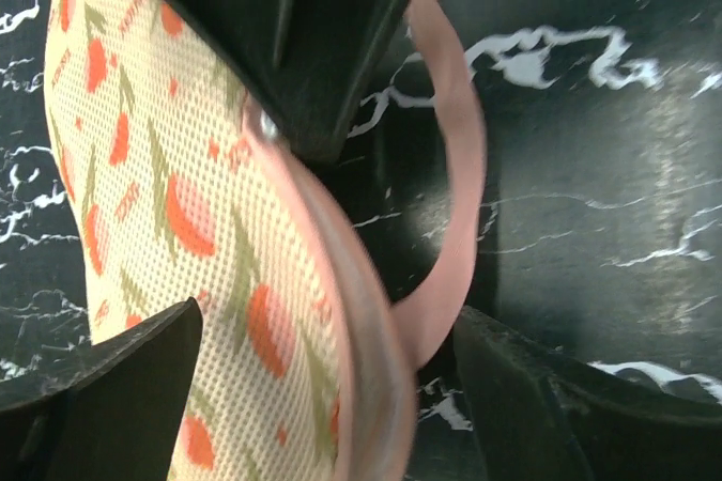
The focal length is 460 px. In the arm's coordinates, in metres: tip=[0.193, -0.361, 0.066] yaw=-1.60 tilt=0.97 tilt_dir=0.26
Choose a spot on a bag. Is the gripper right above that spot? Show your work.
Bag: pixel (214, 225)
Spot straight below the gripper: (324, 319)
Offset right in the picture ≈ -0.033 m
Offset up in the picture ≈ 0.030 m
Picture right, in the arm's axes = (cos(yaw), sin(yaw)) = (cos(-1.60), sin(-1.60)) = (-0.029, -1.000)
Picture up, in the arm's axes = (-sin(yaw), cos(yaw)) = (1.000, -0.029)
Move = offset right × picture right + offset up × picture up = -0.033 × (-0.029, -1.000) + 0.030 × (1.000, -0.029) = (0.031, 0.032) m
New position = tip + move = (0.193, -0.361) + (0.031, 0.032) = (0.224, -0.329) m
Distance to move = √(0.031² + 0.032²) = 0.045 m
Lined up (within 0.02 m)? 0.045 ≥ 0.02, so no
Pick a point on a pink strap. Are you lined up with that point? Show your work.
Pink strap: pixel (425, 312)
Spot straight below the gripper: (324, 319)
Offset right in the picture ≈ 0.021 m
Offset up in the picture ≈ -0.001 m
Picture right, in the arm's axes = (cos(yaw), sin(yaw)) = (cos(-1.60), sin(-1.60)) = (-0.029, -1.000)
Picture up, in the arm's axes = (-sin(yaw), cos(yaw)) = (1.000, -0.029)
Move = offset right × picture right + offset up × picture up = 0.021 × (-0.029, -1.000) + (-0.001) × (1.000, -0.029) = (-0.002, -0.021) m
New position = tip + move = (0.193, -0.361) + (-0.002, -0.021) = (0.191, -0.382) m
Distance to move = √((-0.002)² + (-0.021)²) = 0.021 m
Lined up (within 0.02 m)? 0.021 ≥ 0.02, so no
